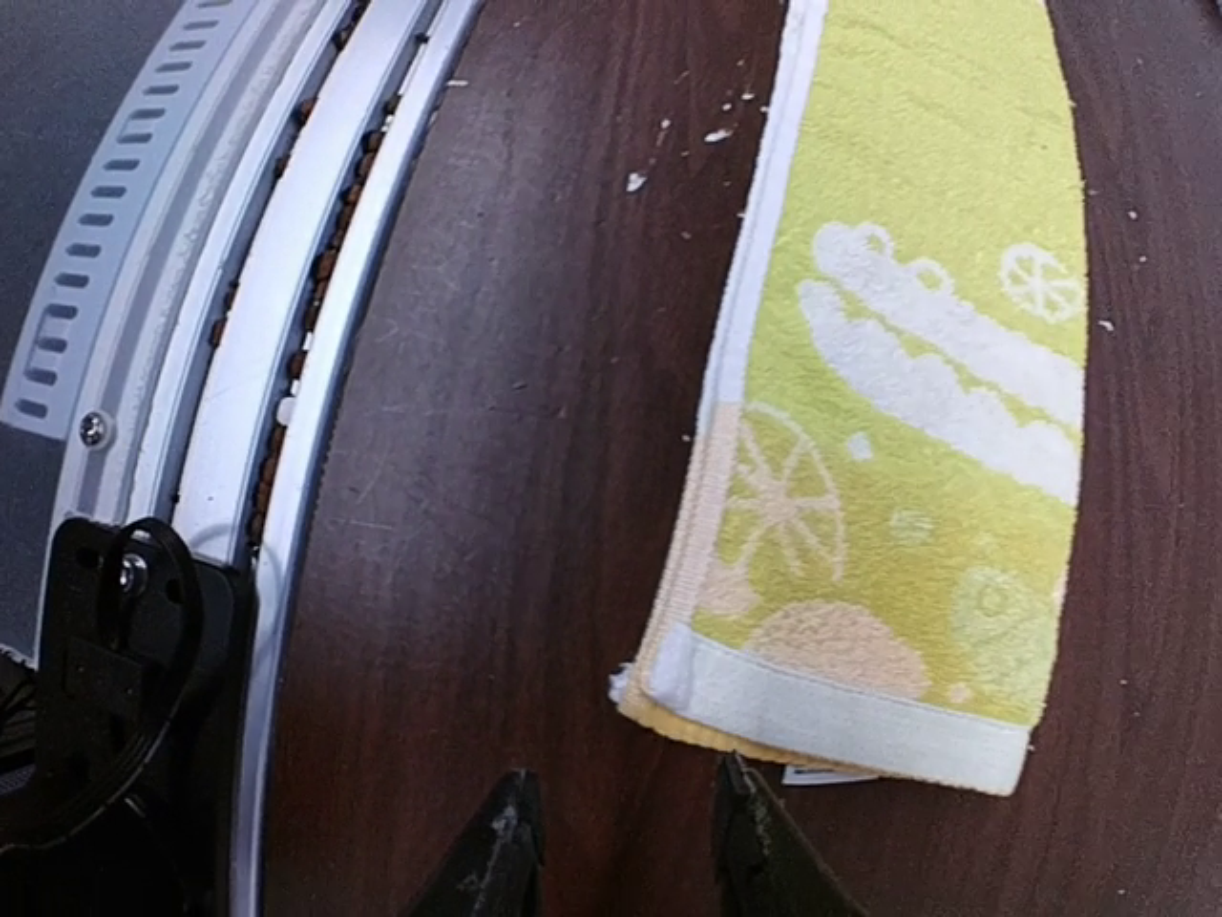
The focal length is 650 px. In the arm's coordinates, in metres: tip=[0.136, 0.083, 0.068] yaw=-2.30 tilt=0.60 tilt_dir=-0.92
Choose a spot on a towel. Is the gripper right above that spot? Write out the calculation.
Towel: pixel (863, 591)
Where the gripper would land: (597, 713)
Offset right in the image ≈ 0.069 m
Offset up in the image ≈ 0.029 m
Image right, in the arm's axes = (cos(yaw), sin(yaw)) = (cos(-2.30), sin(-2.30)) = (-0.666, -0.746)
Image up, in the arm's axes = (-sin(yaw), cos(yaw)) = (0.746, -0.666)
Move = offset right × image right + offset up × image up = 0.069 × (-0.666, -0.746) + 0.029 × (0.746, -0.666) = (-0.024, -0.071) m
Goal = tip + move = (0.136, 0.083) + (-0.024, -0.071) = (0.112, 0.012) m
Distance to move = √((-0.024)² + (-0.071)²) = 0.075 m
Lined up (within 0.02 m)? 0.075 ≥ 0.02, so no
